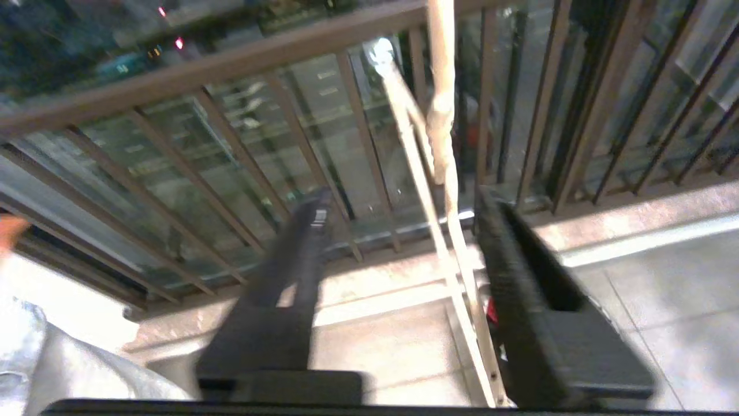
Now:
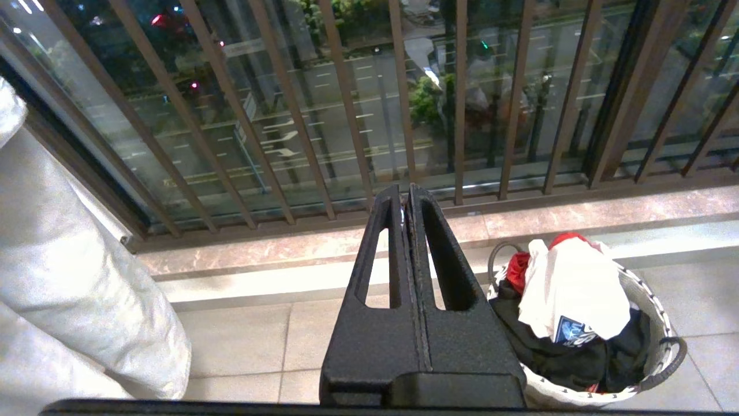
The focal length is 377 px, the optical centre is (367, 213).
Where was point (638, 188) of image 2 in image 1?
[596, 209]
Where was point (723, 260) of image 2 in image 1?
[673, 252]
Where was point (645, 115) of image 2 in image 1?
[597, 153]
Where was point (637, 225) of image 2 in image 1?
[597, 243]
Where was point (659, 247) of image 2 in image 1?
[618, 250]
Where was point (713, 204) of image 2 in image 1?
[660, 215]
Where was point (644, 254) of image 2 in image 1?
[606, 257]
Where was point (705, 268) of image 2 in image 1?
[658, 262]
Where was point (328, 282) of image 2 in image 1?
[326, 319]
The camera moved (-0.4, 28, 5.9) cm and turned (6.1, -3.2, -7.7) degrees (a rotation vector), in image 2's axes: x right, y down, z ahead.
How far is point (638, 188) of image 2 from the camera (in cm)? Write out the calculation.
Same point in image 1: (596, 209)
Lens distortion: small
With the camera's turn undone = (596, 209) rotated by (-6.1, 3.2, 7.7) degrees = (624, 283)
Parallax in y = 283 - 188 = 95 px
Pixels from centre = 283 - 213 = 70 px
Depth = (focal length * move down - pixels from centre * move ahead) / parallax = (377 * 28 - 70 * 5.9) / 95 = (10556 - 413) / 95 = 10143 / 95 = 106.8 cm
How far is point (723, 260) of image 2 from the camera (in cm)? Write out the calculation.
Same point in image 1: (673, 252)
Lens distortion: too large to triangulate
Depth ~ 119.3 cm
